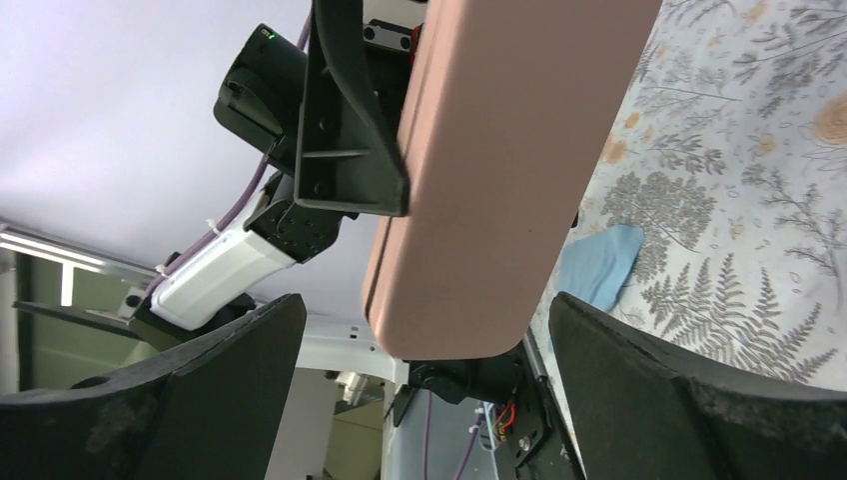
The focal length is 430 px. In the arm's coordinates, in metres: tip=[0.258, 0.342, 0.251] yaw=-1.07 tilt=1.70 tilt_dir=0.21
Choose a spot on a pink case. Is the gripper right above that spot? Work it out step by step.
Pink case: pixel (524, 64)
Going straight down, the gripper lands: right of the image
Offset right in the image ≈ 0.078 m, ignoring height (the point only appears left of the landing spot because of the viewpoint)
Offset up in the image ≈ 0.027 m
Image right, in the arm's axes = (cos(yaw), sin(yaw)) = (cos(-1.07), sin(-1.07)) = (0.480, -0.877)
Image up, in the arm's axes = (-sin(yaw), cos(yaw)) = (0.877, 0.480)
Move = offset right × image right + offset up × image up = 0.078 × (0.480, -0.877) + 0.027 × (0.877, 0.480) = (0.061, -0.055) m
New position = tip + move = (0.258, 0.342) + (0.061, -0.055) = (0.319, 0.287) m
Length of the move = √(0.061² + (-0.055)²) = 0.082 m
Lined up (within 0.02 m)? 0.082 ≥ 0.02, so no
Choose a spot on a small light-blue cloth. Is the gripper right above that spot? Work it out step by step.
Small light-blue cloth: pixel (598, 259)
Going straight down, the gripper lands: right of the image
Offset right in the image ≈ -0.080 m
Offset up in the image ≈ 0.273 m
Image right, in the arm's axes = (cos(yaw), sin(yaw)) = (cos(-1.07), sin(-1.07)) = (0.480, -0.877)
Image up, in the arm's axes = (-sin(yaw), cos(yaw)) = (0.877, 0.480)
Move = offset right × image right + offset up × image up = -0.080 × (0.480, -0.877) + 0.273 × (0.877, 0.480) = (0.201, 0.201) m
New position = tip + move = (0.258, 0.342) + (0.201, 0.201) = (0.459, 0.543) m
Length of the move = √(0.201² + 0.201²) = 0.284 m
Lined up (within 0.02 m)? 0.284 ≥ 0.02, so no
